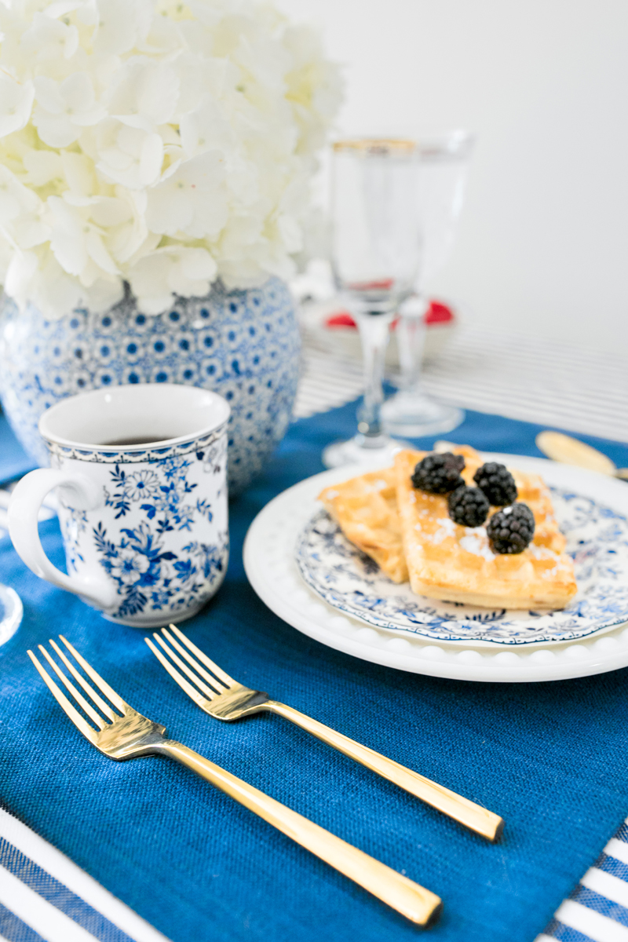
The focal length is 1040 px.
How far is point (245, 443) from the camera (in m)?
0.571
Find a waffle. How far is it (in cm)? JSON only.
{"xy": [470, 550], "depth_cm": 47.6}
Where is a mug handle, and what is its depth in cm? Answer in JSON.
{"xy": [31, 534], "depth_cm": 42.1}
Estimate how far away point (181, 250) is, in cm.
50.1
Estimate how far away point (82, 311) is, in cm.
52.1
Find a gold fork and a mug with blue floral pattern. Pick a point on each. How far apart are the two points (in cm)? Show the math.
Gold fork: pixel (155, 743), depth ≈ 40.1 cm
Mug with blue floral pattern: pixel (133, 500), depth ≈ 44.8 cm
Offset across the image ≈ 9.3 cm
Depth offset = 44.8 - 40.1 = 4.7 cm
Total distance = sqrt(offset across the image^2 + depth offset^2) = sqrt(9.3^2 + 4.7^2) = 10.4 cm
